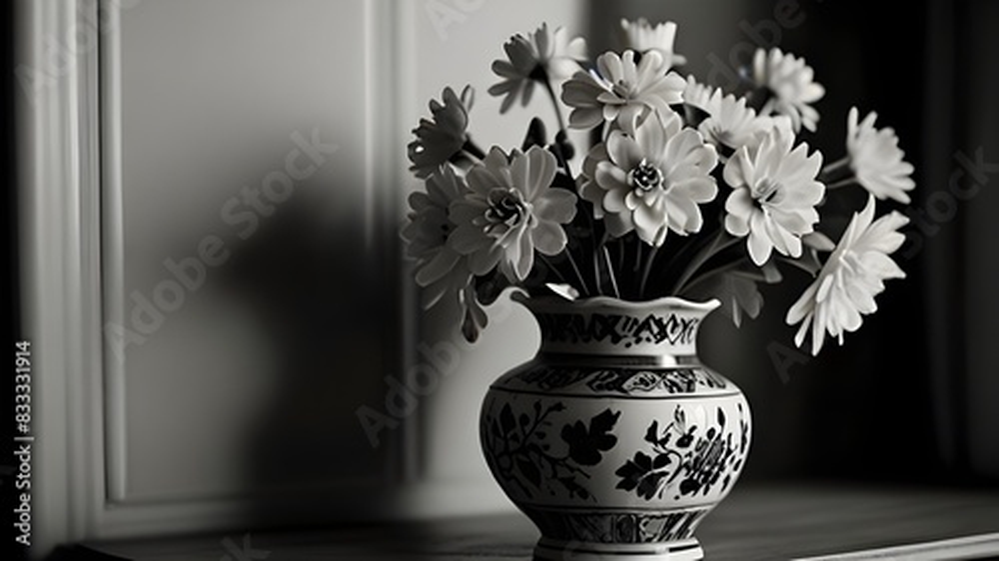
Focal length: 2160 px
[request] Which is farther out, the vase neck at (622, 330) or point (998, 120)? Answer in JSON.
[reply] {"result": "point (998, 120)"}
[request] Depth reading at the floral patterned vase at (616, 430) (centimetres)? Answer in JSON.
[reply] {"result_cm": 151}
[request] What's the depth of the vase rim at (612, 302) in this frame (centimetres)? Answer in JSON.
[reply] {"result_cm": 154}
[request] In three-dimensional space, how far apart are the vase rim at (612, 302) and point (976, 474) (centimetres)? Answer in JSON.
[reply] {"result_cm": 63}
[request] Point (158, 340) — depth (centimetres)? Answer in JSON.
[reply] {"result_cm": 165}
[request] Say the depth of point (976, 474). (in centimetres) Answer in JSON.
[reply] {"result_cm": 202}
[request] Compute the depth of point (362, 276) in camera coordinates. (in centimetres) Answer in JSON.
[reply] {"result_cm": 174}
